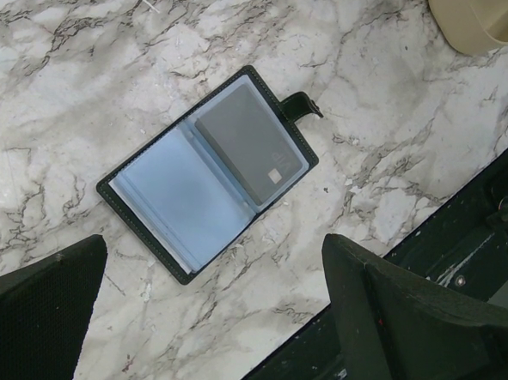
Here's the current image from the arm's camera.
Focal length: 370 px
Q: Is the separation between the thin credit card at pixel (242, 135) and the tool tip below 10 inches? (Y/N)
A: Y.
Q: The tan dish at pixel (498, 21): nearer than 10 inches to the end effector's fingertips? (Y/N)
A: N.
